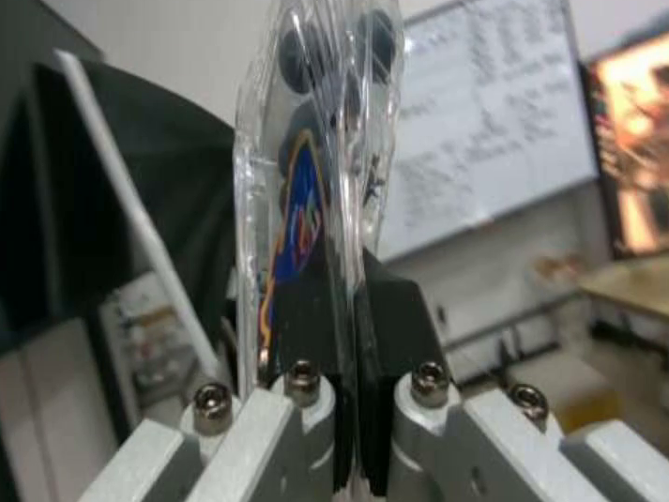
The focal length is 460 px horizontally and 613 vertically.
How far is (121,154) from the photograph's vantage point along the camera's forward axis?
1.083 m

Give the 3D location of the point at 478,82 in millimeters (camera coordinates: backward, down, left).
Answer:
(-2461, -665, -749)

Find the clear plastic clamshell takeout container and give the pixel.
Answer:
(318, 192)

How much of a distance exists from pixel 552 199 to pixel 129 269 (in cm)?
224.9

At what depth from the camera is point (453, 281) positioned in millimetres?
2809

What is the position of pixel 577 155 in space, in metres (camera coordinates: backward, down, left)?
(-2.571, -0.389, -1.313)

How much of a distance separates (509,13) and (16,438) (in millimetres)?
2546

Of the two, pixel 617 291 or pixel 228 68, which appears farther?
pixel 228 68

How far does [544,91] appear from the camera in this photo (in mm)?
2505

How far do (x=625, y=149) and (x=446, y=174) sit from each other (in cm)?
149.3

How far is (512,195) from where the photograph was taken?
8.256 feet

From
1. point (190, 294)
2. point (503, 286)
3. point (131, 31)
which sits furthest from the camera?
point (503, 286)

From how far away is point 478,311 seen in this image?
9.377ft

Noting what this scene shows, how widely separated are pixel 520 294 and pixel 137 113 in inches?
96.58

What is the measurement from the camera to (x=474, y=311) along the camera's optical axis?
112.27 inches

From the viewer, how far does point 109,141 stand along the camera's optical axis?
1.045m

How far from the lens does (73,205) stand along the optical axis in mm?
971

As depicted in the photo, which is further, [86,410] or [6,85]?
[86,410]
